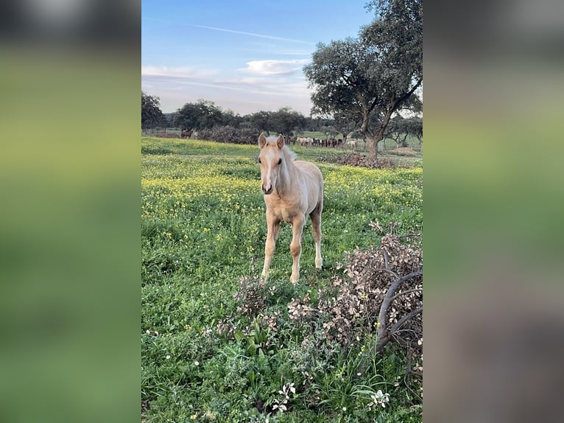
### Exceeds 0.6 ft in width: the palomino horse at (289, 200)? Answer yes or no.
Yes

